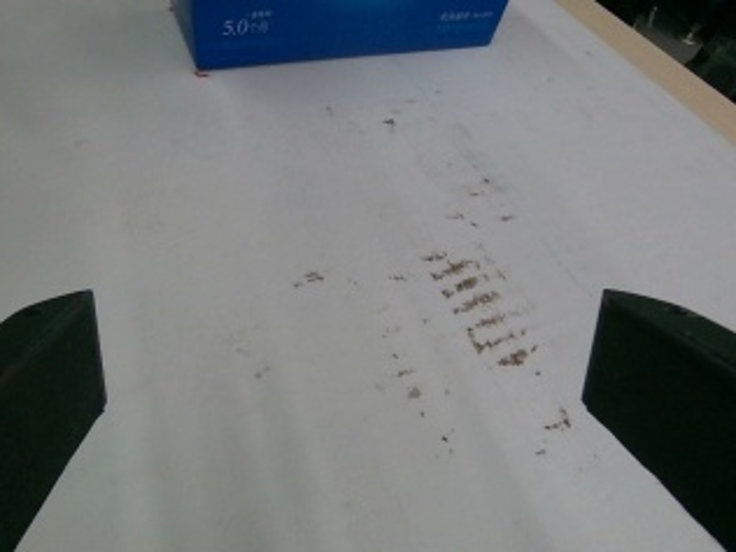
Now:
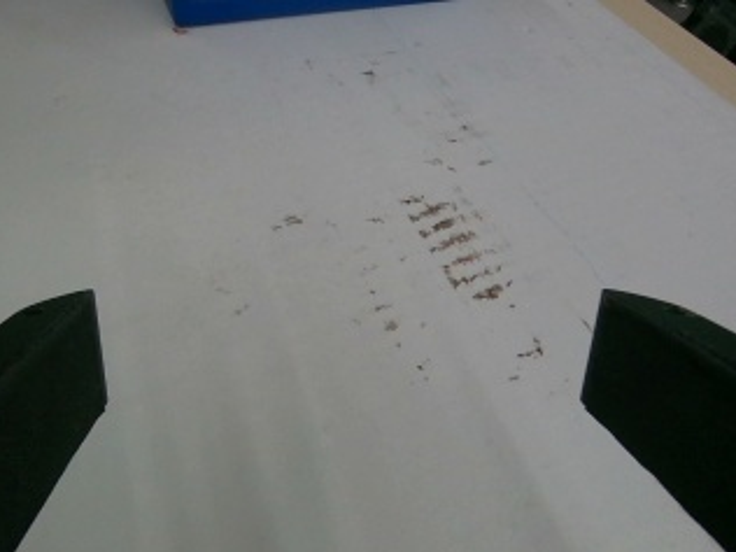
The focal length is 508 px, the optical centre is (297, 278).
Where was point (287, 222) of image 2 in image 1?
[308, 278]
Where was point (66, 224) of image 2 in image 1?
[83, 277]
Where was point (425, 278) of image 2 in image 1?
[448, 341]
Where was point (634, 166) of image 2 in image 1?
[658, 224]
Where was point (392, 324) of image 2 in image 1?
[415, 391]
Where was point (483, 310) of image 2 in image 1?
[508, 378]
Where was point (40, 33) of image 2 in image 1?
[61, 74]
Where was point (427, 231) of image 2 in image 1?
[450, 291]
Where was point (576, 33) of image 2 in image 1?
[595, 84]
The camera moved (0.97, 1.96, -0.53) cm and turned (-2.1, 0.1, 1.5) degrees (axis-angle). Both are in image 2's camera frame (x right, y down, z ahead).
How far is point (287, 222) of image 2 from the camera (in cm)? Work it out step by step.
In image 1: (308, 278)
Lens distortion: small
With the camera's turn undone = (308, 278) rotated by (2.1, -0.1, -1.5) degrees = (307, 259)
Disparity in y = 259 - 222 = 37 px
Pixels from centre = 259 - 278 = -19 px
Depth = (focal length * move down - pixels from centre * move ahead) / disparity = (508 * 1.96 - (-19) * (-0.53)) / 37 = (995.68 - 10.07) / 37 = 985.61 / 37 = 26.6 cm
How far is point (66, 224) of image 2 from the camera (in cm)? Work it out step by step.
In image 1: (83, 277)
Lens distortion: small
With the camera's turn undone = (83, 277) rotated by (2.1, -0.1, -1.5) degrees = (82, 264)
Disparity in y = 264 - 224 = 40 px
Pixels from centre = 264 - 278 = -14 px
Depth = (focal length * move down - pixels from centre * move ahead) / disparity = (508 * 1.96 - (-14) * (-0.53)) / 40 = (995.68 - 7.42) / 40 = 988.26 / 40 = 24.7 cm
